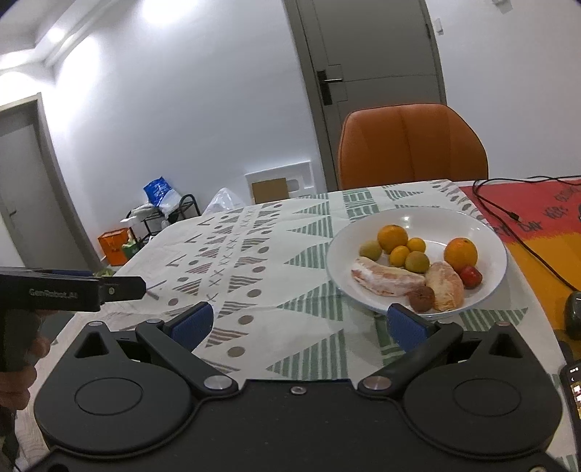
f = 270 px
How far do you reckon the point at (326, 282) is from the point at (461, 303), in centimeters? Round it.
That's roughly 16 centimeters.
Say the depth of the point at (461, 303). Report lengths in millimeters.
Looks like 216 millimeters.
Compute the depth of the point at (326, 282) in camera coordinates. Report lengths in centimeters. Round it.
That's 32 centimeters.
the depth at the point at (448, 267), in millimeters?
About 249 millimeters.
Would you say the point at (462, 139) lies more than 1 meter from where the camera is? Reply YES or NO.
NO
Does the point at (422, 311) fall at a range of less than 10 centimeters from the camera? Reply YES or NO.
NO
